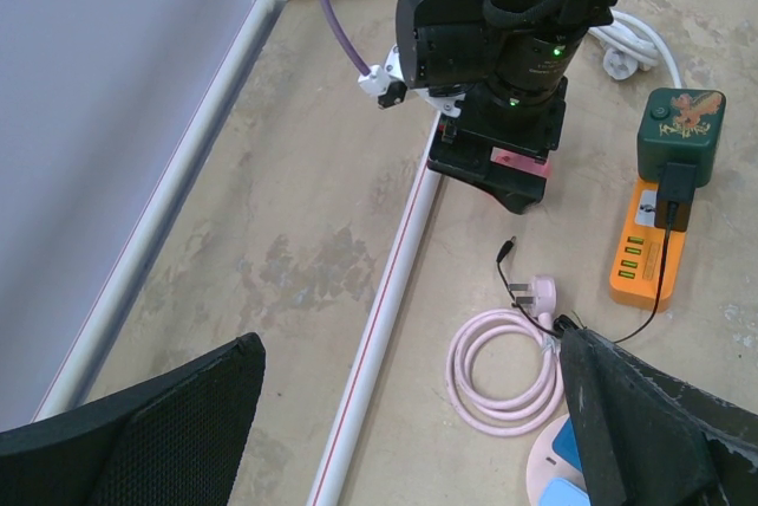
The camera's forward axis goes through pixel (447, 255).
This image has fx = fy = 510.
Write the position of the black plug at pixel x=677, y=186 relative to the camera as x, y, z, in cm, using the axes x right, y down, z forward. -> (17.2, -5.1, 37.9)
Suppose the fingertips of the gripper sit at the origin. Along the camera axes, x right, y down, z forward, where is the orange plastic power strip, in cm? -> (16.6, -2.8, 26.9)
